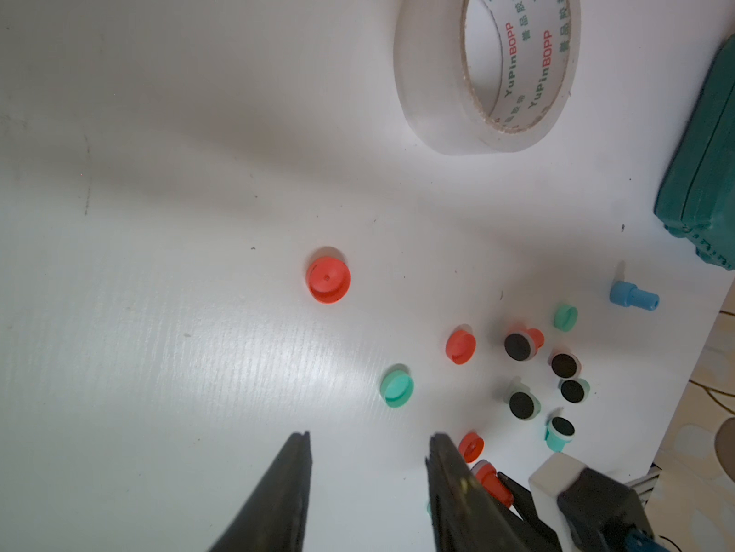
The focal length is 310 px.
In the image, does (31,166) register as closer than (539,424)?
Yes

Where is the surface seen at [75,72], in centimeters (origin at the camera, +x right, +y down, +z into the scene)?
(-11.5, -7.5, 12.2)

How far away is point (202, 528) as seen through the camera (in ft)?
0.643

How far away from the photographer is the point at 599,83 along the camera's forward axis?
0.254m

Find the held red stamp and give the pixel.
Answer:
[492, 480]

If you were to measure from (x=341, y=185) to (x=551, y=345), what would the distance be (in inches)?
10.94

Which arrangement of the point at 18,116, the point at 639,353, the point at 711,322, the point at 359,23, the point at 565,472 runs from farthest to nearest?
the point at 711,322, the point at 639,353, the point at 565,472, the point at 359,23, the point at 18,116

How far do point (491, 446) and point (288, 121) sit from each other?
1.101ft

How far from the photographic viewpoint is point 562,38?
0.172 meters

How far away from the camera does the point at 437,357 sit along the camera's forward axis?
0.250 metres

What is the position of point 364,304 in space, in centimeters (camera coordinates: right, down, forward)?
(-0.2, 1.8, 20.7)

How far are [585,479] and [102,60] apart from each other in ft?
1.042

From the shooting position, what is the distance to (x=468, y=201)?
0.734ft

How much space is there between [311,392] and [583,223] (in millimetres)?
286

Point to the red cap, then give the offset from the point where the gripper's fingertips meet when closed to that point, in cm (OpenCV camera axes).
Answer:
(472, 447), offset (10.2, 10.7, 20.5)

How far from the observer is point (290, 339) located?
19.0 cm

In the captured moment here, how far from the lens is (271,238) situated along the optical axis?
0.557 ft

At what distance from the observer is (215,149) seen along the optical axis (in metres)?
0.148
